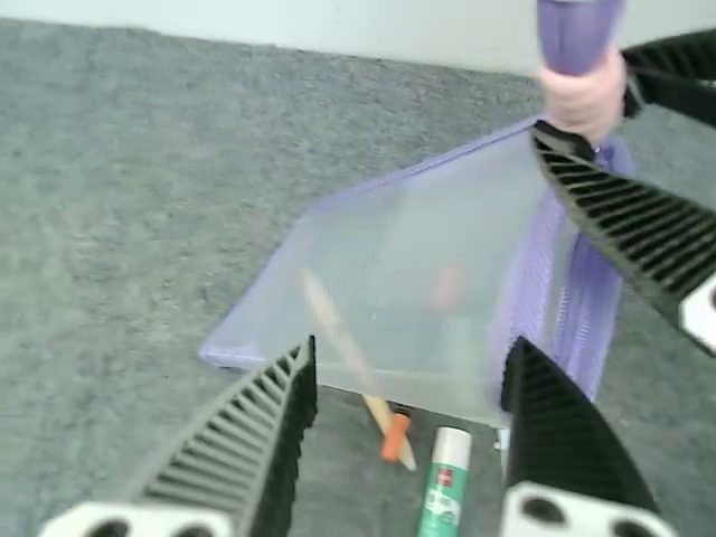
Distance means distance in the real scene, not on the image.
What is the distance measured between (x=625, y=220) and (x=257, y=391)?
88 mm

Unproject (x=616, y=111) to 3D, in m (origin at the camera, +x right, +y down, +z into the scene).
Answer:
(0.062, -0.038, 0.121)

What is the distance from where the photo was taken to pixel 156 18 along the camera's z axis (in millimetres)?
401

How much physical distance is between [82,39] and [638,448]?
500 mm

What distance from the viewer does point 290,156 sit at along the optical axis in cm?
38.2

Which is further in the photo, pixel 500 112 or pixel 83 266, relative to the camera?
pixel 500 112

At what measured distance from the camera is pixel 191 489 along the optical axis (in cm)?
8.0

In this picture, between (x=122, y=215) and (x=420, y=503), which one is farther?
(x=122, y=215)

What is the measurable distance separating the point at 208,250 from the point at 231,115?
4.58 inches

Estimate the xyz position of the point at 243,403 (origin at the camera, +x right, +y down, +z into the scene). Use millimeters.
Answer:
(-23, 27, 102)

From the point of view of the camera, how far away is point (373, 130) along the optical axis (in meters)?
0.407

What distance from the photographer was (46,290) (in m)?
0.309

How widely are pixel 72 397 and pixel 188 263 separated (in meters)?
0.102

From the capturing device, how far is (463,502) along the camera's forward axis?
29.7 centimetres

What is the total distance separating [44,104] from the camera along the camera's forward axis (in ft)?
1.193

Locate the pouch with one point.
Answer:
(414, 281)

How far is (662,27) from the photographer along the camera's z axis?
1.414 ft

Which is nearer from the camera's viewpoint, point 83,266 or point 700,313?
point 700,313
